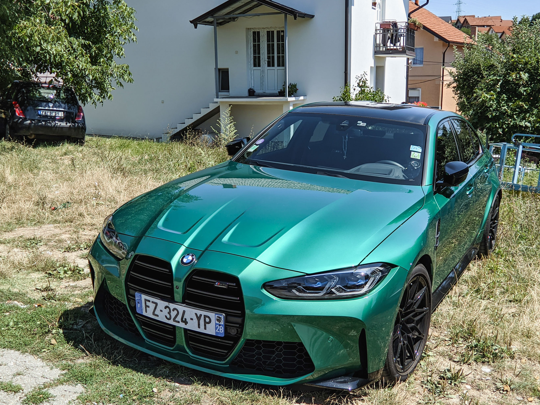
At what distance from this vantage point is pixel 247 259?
3.07 m

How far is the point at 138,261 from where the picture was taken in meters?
3.37

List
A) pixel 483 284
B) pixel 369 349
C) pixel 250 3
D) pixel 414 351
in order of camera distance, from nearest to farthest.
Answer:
1. pixel 369 349
2. pixel 414 351
3. pixel 483 284
4. pixel 250 3

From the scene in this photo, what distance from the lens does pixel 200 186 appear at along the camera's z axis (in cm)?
409

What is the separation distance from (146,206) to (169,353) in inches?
40.5

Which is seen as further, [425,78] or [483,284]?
[425,78]

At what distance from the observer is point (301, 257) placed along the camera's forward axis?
3.08m

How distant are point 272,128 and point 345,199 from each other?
1.48 metres

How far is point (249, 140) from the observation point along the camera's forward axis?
5334 millimetres

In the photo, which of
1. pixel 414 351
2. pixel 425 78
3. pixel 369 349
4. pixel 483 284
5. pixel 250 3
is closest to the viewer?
pixel 369 349

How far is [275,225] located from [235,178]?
1.03m

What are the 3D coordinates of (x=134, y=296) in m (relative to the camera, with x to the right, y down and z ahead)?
(-0.79, 0.55, 3.39)

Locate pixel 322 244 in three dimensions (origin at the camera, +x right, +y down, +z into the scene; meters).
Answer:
(0.30, 0.24, 3.18)

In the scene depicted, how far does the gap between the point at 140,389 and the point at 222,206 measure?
3.84 ft

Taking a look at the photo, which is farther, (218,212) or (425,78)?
(425,78)

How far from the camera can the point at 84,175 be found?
9466mm

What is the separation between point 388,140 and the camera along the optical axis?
446cm

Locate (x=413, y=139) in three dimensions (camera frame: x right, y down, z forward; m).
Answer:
(1.13, -0.50, 4.41)

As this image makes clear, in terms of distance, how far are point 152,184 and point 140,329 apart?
229 inches

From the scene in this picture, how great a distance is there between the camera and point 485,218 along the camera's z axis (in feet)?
18.7

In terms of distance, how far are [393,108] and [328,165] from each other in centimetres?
102

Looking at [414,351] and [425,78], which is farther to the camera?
[425,78]

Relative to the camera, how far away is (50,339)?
3931 mm
